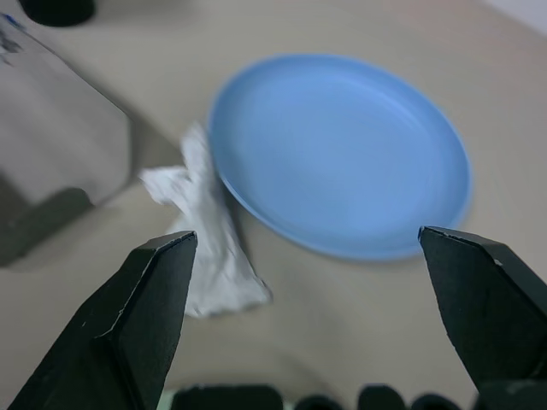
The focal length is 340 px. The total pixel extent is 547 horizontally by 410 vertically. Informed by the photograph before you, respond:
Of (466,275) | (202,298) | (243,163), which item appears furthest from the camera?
(243,163)

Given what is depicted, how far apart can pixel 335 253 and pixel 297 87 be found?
0.151 meters

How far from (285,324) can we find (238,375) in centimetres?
3.4

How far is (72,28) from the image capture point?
0.276m

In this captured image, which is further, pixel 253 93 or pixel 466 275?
pixel 253 93

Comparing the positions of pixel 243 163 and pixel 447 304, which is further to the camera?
pixel 243 163

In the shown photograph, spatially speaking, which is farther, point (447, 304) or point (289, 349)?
point (289, 349)

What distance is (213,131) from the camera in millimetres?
222

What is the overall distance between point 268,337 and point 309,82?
8.16 inches

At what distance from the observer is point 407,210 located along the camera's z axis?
23.4 cm

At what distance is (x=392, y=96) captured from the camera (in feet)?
0.954

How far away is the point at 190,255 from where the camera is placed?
0.332 ft

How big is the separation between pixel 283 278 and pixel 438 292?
108 millimetres

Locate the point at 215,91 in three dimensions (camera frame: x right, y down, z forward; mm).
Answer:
(-42, -90, 266)

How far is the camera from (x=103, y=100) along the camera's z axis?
0.241m

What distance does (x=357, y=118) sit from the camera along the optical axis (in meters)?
0.273

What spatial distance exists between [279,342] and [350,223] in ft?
0.290

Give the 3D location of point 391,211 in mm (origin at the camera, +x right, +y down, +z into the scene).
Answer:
(84, 4, 232)

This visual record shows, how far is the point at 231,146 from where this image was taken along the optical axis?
0.228m

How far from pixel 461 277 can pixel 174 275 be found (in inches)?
2.77

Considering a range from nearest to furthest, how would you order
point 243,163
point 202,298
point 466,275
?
point 466,275 → point 202,298 → point 243,163

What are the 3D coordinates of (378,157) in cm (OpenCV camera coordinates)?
(8.2, -3.7, 25.5)

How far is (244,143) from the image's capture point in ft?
0.771
